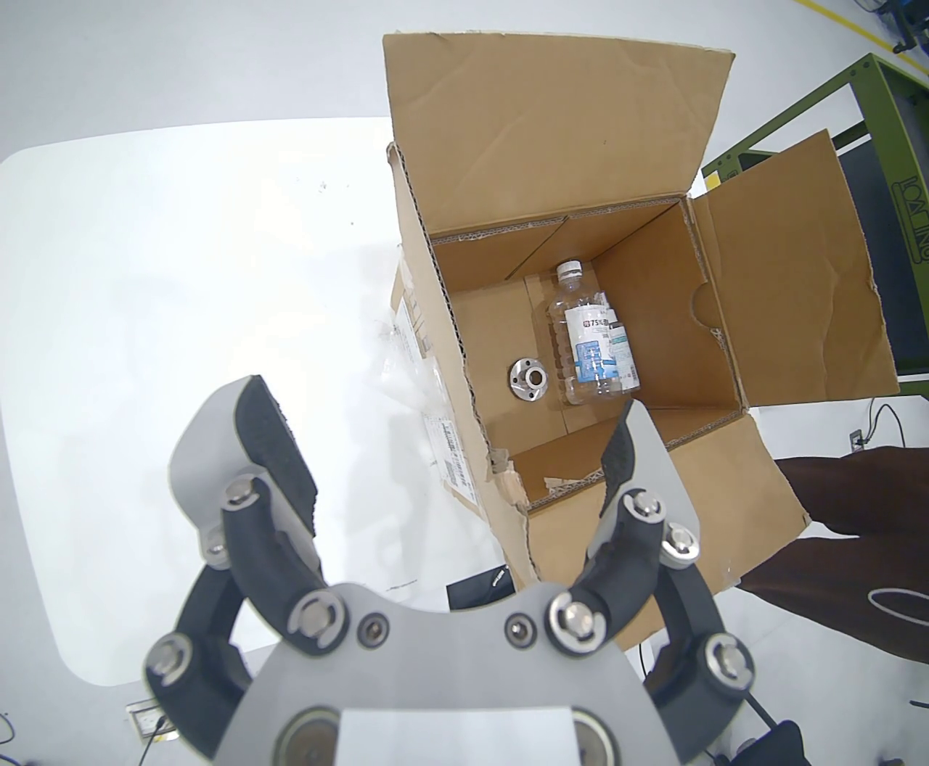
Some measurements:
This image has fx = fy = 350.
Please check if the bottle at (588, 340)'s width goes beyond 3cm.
yes
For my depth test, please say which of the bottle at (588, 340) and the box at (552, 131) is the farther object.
The bottle sits farther back.
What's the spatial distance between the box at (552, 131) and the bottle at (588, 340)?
It comes to 9.0in.
